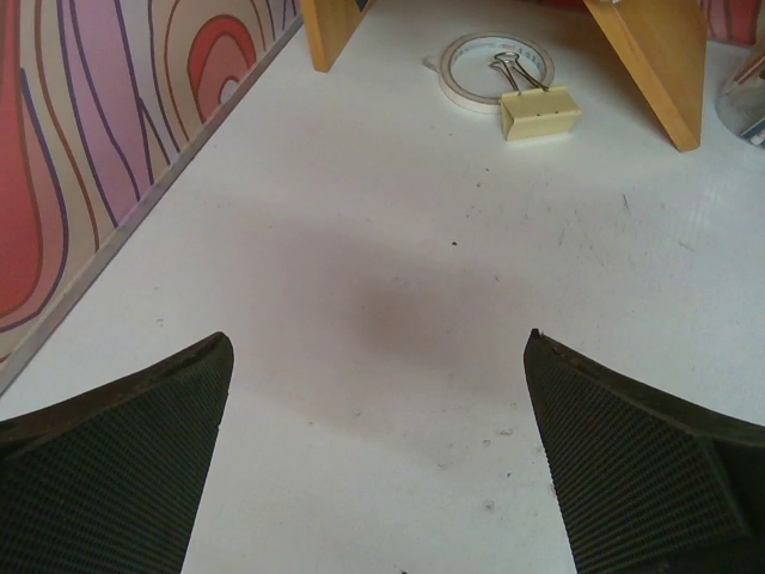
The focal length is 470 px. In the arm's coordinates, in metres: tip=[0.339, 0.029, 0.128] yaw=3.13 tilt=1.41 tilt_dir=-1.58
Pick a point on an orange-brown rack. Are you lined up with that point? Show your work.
Orange-brown rack: at (652, 60)
Where the gripper would land, going straight down: (383, 432)
Error right in the image ~ 0.176 m
Error up in the image ~ 0.220 m
Image right, in the arm's axes = (cos(yaw), sin(yaw)) = (cos(3.13), sin(3.13)) = (-1.000, 0.012)
Image up, in the arm's axes = (-sin(yaw), cos(yaw)) = (-0.012, -1.000)
Move = error right * image right + error up * image up = 0.176 * (-1.000, 0.012) + 0.220 * (-0.012, -1.000) = (-0.179, -0.218) m
Target = tip + move = (0.339, 0.029) + (-0.179, -0.218) = (0.160, -0.189) m
Distance to move = sqrt((-0.179)**2 + (-0.218)**2) = 0.282 m
Lined up (within 0.02 m)? 0.282 >= 0.02, so no
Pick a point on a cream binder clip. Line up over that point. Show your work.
Cream binder clip: at (540, 114)
Where the gripper would land, going straight down: (383, 432)
Error right in the image ~ 0.114 m
Error up in the image ~ 0.215 m
Image right, in the arm's axes = (cos(yaw), sin(yaw)) = (cos(3.13), sin(3.13)) = (-1.000, 0.012)
Image up, in the arm's axes = (-sin(yaw), cos(yaw)) = (-0.012, -1.000)
Move = error right * image right + error up * image up = 0.114 * (-1.000, 0.012) + 0.215 * (-0.012, -1.000) = (-0.117, -0.214) m
Target = tip + move = (0.339, 0.029) + (-0.117, -0.214) = (0.222, -0.185) m
Distance to move = sqrt((-0.117)**2 + (-0.214)**2) = 0.244 m
Lined up already (within 0.02 m)? 0.244 >= 0.02, so no
